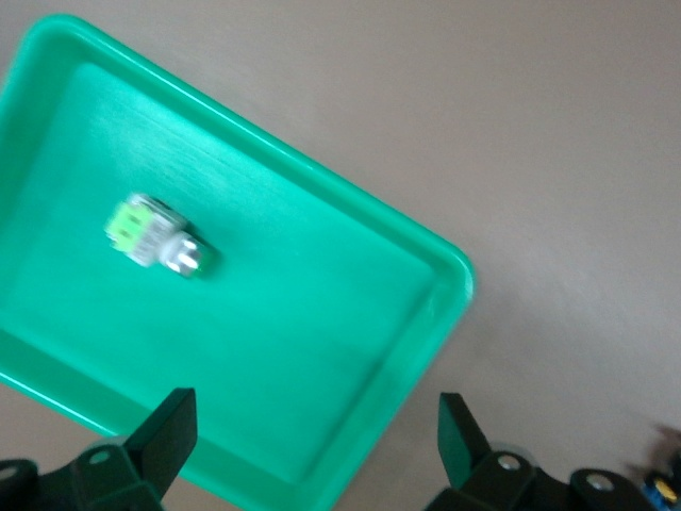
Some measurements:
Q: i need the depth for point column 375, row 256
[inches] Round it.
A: 12 inches
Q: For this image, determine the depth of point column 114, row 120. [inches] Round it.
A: 11 inches
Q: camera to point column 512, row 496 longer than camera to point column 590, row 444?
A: no
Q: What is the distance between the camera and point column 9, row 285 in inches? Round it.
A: 12 inches
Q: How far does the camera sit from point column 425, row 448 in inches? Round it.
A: 13 inches
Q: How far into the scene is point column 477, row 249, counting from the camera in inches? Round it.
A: 12 inches
